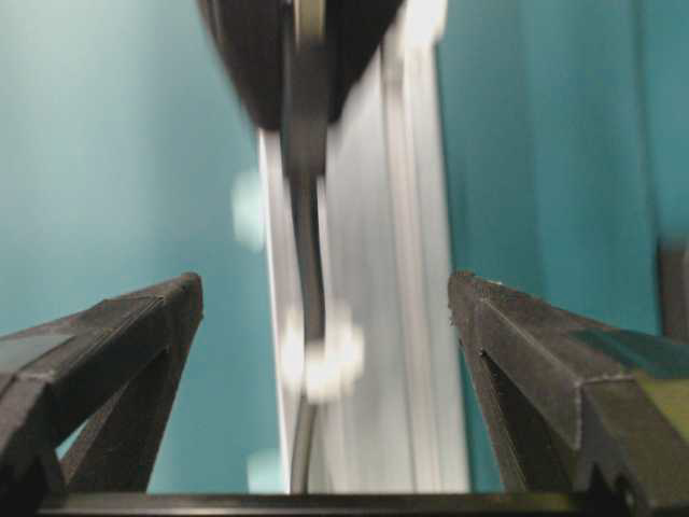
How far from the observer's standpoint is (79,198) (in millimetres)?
252

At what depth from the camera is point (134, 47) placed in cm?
25.6

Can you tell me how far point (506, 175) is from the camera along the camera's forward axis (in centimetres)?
27.4

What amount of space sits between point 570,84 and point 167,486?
0.718 ft

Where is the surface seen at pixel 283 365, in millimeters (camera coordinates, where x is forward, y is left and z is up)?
(247, 21, -32)

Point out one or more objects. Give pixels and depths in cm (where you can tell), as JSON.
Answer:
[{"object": "whitish ring", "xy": [320, 355]}, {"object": "cable", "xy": [307, 248]}, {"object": "rail", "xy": [388, 270], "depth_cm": 24.2}]

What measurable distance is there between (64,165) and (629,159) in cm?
21.8

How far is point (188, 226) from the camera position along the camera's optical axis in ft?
0.836

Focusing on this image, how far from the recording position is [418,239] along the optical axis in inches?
9.59

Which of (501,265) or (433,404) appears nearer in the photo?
(433,404)

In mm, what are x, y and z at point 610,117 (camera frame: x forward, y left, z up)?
(282, -108, 64)

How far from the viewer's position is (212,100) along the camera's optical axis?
10.17 inches

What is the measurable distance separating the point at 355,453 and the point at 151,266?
0.098m

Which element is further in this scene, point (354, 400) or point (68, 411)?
point (354, 400)

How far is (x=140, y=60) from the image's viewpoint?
0.256 m

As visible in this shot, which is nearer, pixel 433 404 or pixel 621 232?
pixel 433 404

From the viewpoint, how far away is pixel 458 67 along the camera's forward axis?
0.275 m

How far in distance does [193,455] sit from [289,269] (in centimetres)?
7.4
